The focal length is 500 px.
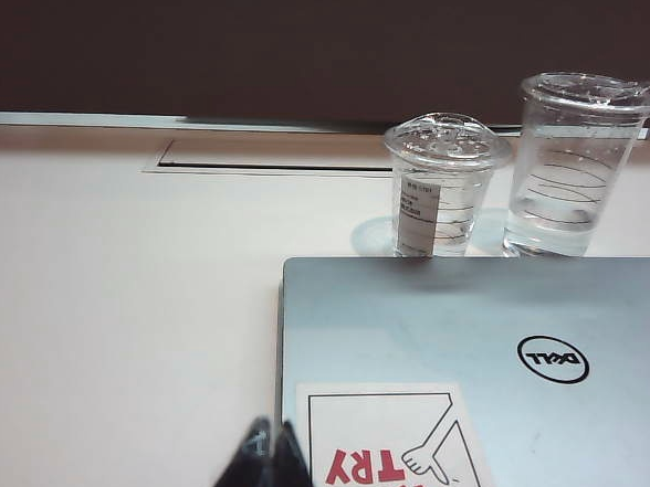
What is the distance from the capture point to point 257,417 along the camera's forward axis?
0.282 meters

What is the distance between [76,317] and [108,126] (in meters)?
0.424

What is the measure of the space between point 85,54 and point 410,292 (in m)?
0.521

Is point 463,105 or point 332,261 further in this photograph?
point 463,105

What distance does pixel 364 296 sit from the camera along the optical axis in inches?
13.89

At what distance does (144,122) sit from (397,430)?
581 millimetres

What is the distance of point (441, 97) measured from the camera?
2.239 ft

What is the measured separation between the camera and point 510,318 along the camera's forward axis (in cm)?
33.8

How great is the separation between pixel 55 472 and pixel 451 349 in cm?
22.4

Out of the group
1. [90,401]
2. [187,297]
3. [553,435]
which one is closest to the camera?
[553,435]

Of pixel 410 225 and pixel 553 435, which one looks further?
pixel 410 225

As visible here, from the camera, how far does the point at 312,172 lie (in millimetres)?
587

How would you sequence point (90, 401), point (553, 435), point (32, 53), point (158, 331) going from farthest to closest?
point (32, 53) > point (158, 331) > point (90, 401) > point (553, 435)

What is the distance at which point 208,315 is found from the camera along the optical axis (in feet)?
1.169

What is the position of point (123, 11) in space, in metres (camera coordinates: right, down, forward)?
(-0.240, -0.277, 0.597)

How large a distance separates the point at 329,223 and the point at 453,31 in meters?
0.332

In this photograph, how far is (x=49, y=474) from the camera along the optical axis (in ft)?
0.812

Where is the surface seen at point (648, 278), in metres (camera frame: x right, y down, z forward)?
(0.247, 0.027, 0.387)

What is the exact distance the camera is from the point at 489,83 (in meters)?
0.675

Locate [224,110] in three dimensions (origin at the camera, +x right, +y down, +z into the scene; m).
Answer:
(-0.135, -0.179, 0.675)

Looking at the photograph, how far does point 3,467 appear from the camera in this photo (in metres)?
0.249

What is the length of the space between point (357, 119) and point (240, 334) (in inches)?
17.10

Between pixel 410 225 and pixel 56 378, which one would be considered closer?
pixel 56 378
